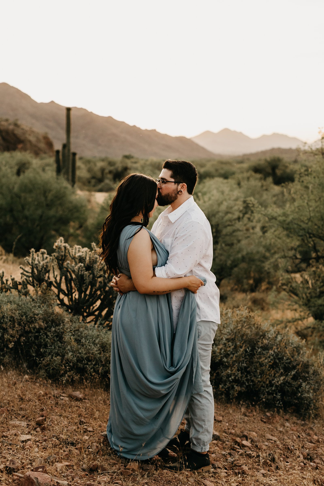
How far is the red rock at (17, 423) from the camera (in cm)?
323.4
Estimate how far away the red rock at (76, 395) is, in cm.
395.1
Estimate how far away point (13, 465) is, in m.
2.568
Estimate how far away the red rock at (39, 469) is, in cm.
255.7
